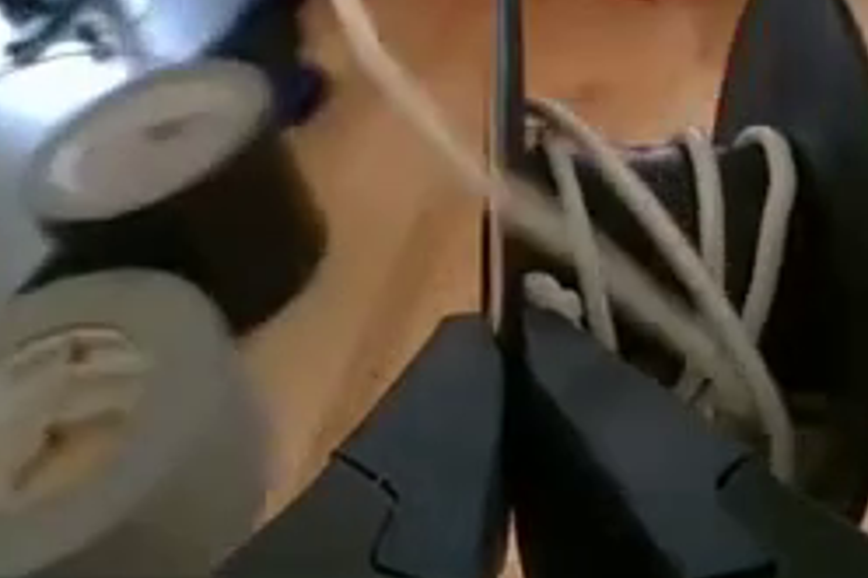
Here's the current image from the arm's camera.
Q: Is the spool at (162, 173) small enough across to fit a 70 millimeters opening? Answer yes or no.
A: no
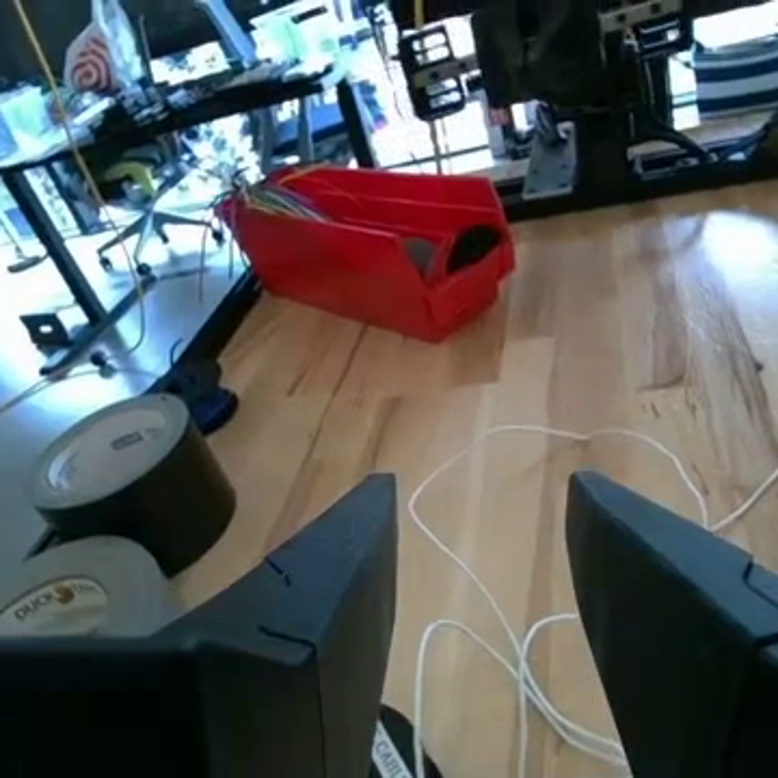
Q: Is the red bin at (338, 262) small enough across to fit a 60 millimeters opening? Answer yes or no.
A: no
